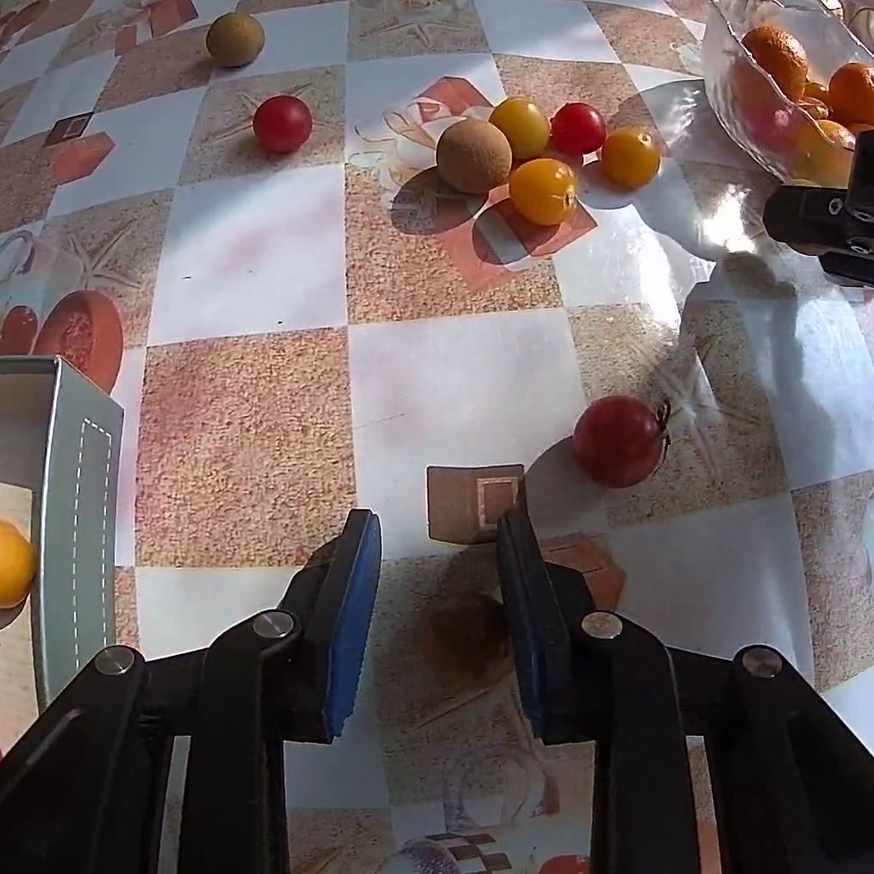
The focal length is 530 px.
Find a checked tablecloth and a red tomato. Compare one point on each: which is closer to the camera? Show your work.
Checked tablecloth: at (253, 247), depth ≈ 16.0 cm
Red tomato: at (620, 441), depth ≈ 12.1 cm
Comparison: 12.1 < 16.0
Closer to the camera: red tomato
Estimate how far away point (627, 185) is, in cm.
17.2
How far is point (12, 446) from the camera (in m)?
0.130
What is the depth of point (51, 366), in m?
0.107
